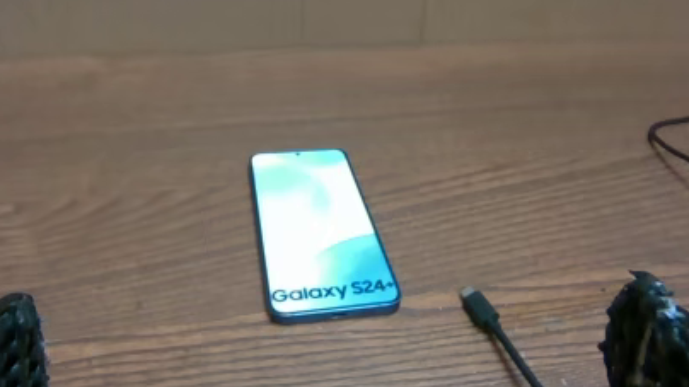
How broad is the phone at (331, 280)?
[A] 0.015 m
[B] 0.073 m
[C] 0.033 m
[B] 0.073 m
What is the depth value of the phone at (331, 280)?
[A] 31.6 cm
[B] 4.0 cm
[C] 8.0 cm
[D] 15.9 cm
[A] 31.6 cm
